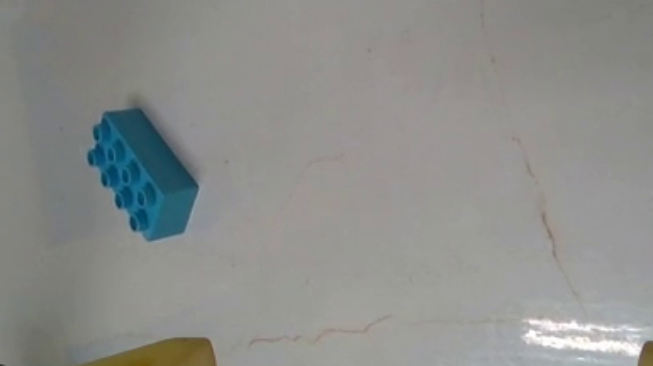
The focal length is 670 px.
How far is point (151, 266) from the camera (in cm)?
35.8
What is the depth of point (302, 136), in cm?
26.2
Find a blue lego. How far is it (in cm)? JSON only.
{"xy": [151, 183], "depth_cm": 30.7}
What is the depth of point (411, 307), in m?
0.235
